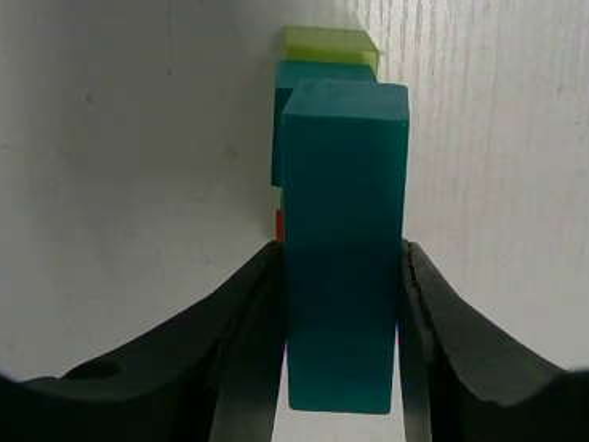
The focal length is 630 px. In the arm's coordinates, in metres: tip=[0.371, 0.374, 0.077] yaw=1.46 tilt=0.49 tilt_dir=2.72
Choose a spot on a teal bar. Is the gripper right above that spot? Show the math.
Teal bar: pixel (343, 128)
Spot straight below the gripper: (343, 257)
Error right in the image ~ -0.001 m
Error up in the image ~ 0.036 m
Image right, in the arm's axes = (cos(yaw), sin(yaw)) = (cos(1.46), sin(1.46)) = (0.111, 0.994)
Image up, in the arm's axes = (-sin(yaw), cos(yaw)) = (-0.994, 0.111)
Move = error right * image right + error up * image up = -0.001 * (0.111, 0.994) + 0.036 * (-0.994, 0.111) = (-0.036, 0.003) m
New position = tip + move = (0.371, 0.374) + (-0.036, 0.003) = (0.335, 0.377) m
Length of the move = sqrt((-0.036)**2 + 0.003**2) = 0.036 m
Lined up (within 0.02 m)? 0.036 >= 0.02, so no
